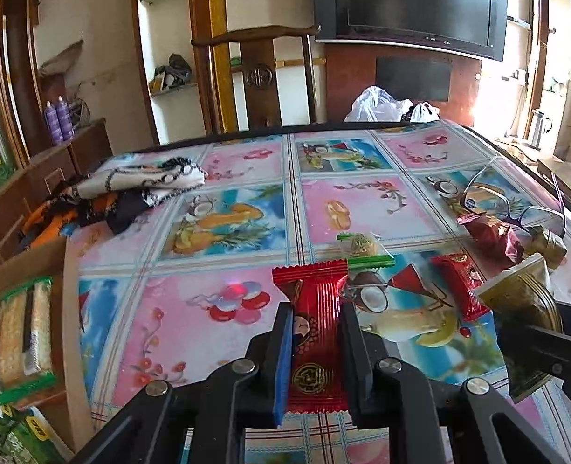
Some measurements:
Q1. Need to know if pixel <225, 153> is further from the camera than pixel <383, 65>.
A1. No.

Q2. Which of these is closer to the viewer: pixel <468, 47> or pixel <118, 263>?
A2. Pixel <118, 263>.

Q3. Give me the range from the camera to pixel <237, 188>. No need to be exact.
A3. ~35 centimetres.

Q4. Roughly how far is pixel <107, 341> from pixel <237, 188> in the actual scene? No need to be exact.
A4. ~24 centimetres.

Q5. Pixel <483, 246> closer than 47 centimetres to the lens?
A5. Yes.

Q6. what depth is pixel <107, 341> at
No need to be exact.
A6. ~18 centimetres.

